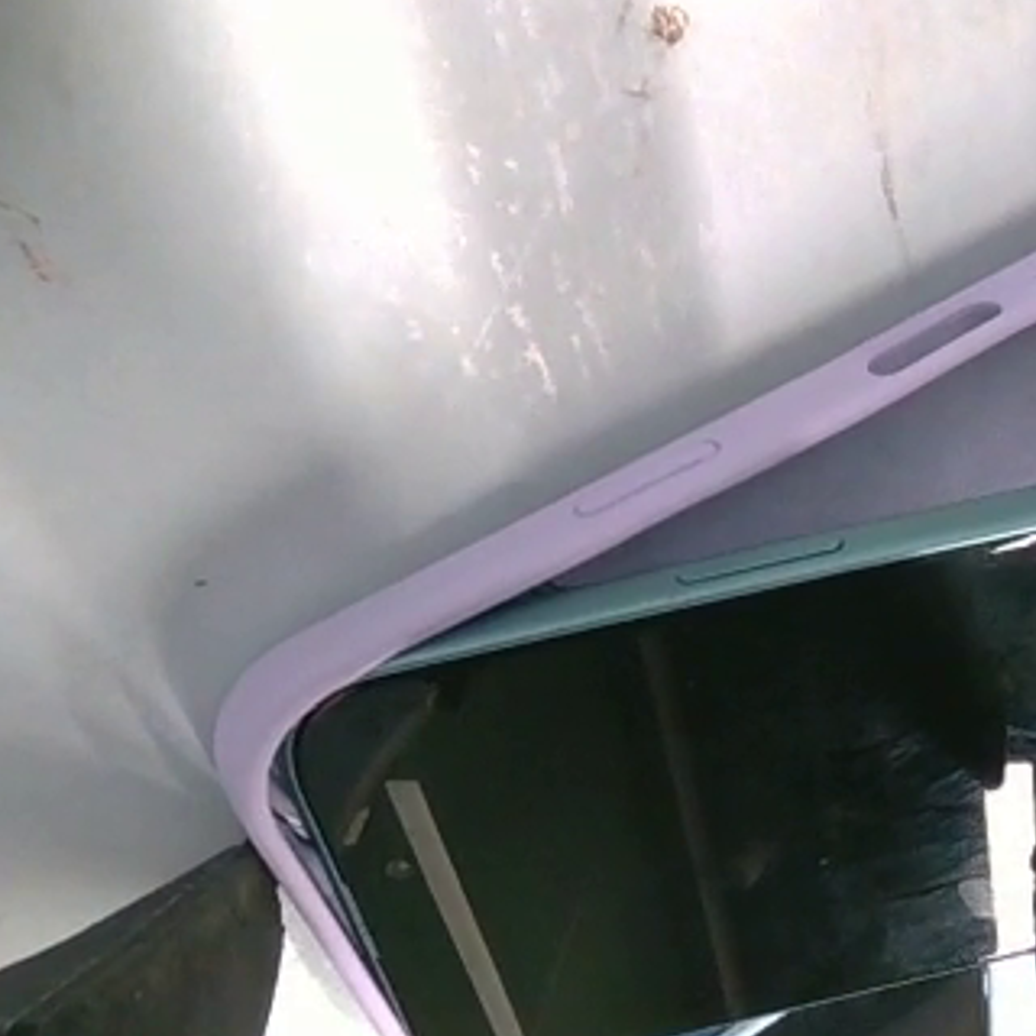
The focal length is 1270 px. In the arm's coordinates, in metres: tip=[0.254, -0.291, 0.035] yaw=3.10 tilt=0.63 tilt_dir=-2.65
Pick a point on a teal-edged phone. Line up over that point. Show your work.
Teal-edged phone: at (636, 810)
Spot straight below the gripper: (656, 850)
Error right in the picture ≈ -0.002 m
Error up in the picture ≈ 0.007 m
Picture right, in the arm's axes = (cos(yaw), sin(yaw)) = (cos(3.10), sin(3.10)) = (-0.999, 0.042)
Picture up, in the arm's axes = (-sin(yaw), cos(yaw)) = (-0.042, -0.999)
Move = error right * picture right + error up * picture up = -0.002 * (-0.999, 0.042) + 0.007 * (-0.042, -0.999) = (0.002, -0.007) m
New position = tip + move = (0.254, -0.291) + (0.002, -0.007) = (0.256, -0.298) m
Length of the move = sqrt(0.002^2 + (-0.007)^2) = 0.007 m
Lined up before the move (within 0.02 m)? 0.007 < 0.02, so yes
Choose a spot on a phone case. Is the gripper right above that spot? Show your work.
Phone case: at (908, 357)
Spot straight below the gripper: (656, 850)
Error right in the picture ≈ 0.049 m
Error up in the picture ≈ 0.046 m
Picture right, in the arm's axes = (cos(yaw), sin(yaw)) = (cos(3.10), sin(3.10)) = (-0.999, 0.042)
Picture up, in the arm's axes = (-sin(yaw), cos(yaw)) = (-0.042, -0.999)
Move = error right * picture right + error up * picture up = 0.049 * (-0.999, 0.042) + 0.046 * (-0.042, -0.999) = (-0.051, -0.044) m
New position = tip + move = (0.254, -0.291) + (-0.051, -0.044) = (0.203, -0.335) m
Length of the move = sqrt((-0.051)^2 + (-0.044)^2) = 0.067 m
Lined up (within 0.02 m)? 0.067 >= 0.02, so no
